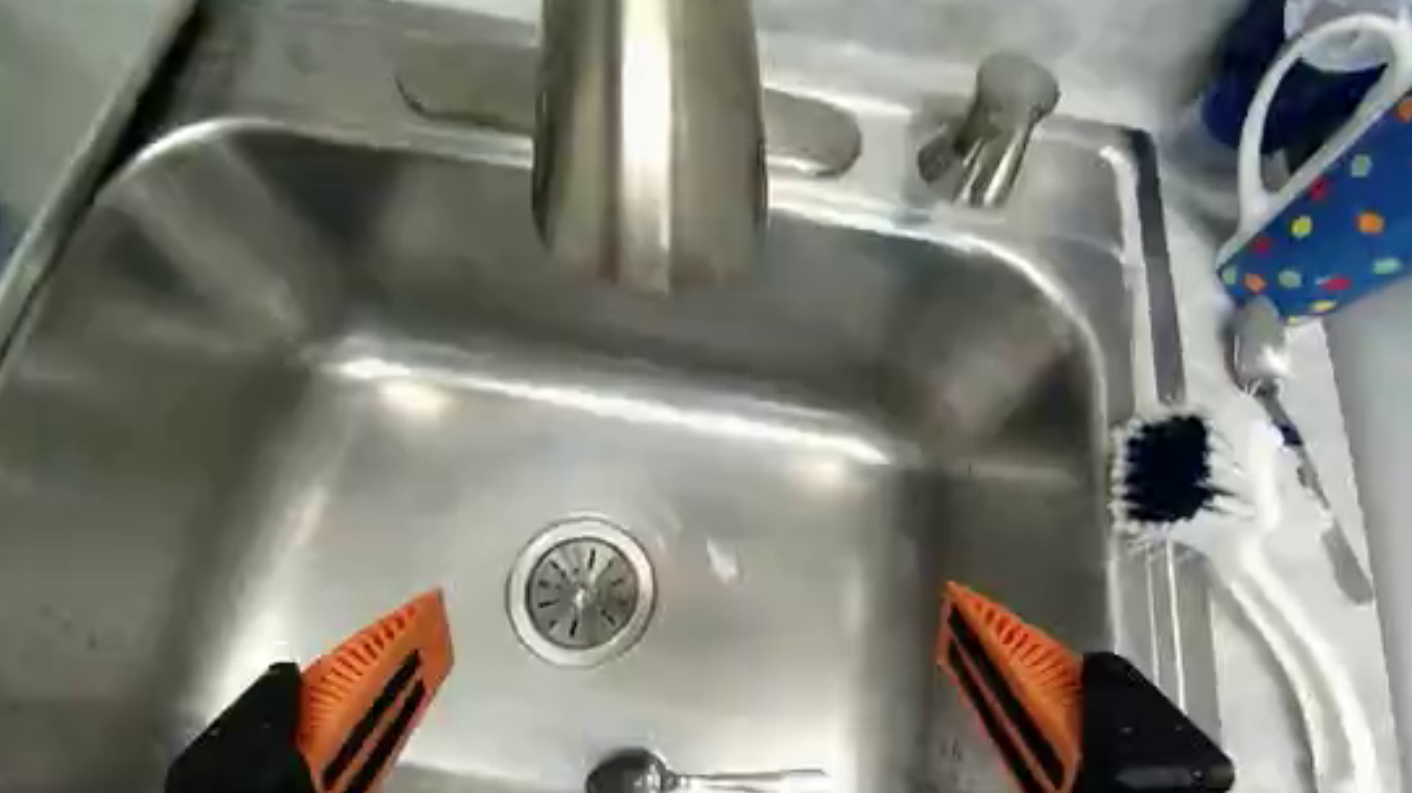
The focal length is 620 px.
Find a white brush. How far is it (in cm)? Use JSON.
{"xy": [1293, 645], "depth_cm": 26.4}
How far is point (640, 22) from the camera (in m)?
0.115
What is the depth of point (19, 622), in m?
0.316
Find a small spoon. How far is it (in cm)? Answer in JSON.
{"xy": [632, 781], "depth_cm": 42.6}
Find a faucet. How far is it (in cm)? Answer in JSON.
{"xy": [653, 100], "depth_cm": 11.6}
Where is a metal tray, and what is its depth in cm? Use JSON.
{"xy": [61, 35], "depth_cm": 34.4}
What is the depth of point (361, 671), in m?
0.138
